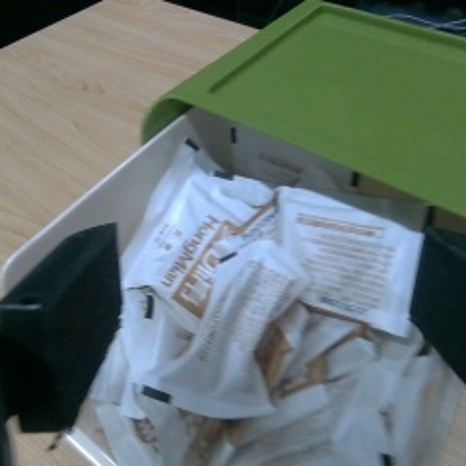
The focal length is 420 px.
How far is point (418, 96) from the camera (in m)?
0.177
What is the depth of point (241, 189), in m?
0.196
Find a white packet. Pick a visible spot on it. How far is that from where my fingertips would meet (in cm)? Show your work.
Where the fingertips would meet: at (257, 257), depth ≈ 11.2 cm
White packet: at (354, 247), depth ≈ 16.3 cm
Ahead = object depth − fingertip depth = 16.3 − 11.2 = 5.1 cm
Right of the fingertips ≈ 4.1 cm
Down from the fingertips ≈ -0.1 cm
Total distance = √(ahead² + right² + down²) = √(5.1² + 4.1² + (-0.1)²) = 6.5 cm
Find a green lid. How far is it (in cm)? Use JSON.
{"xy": [437, 111], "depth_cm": 16.9}
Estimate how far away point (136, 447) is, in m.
0.170
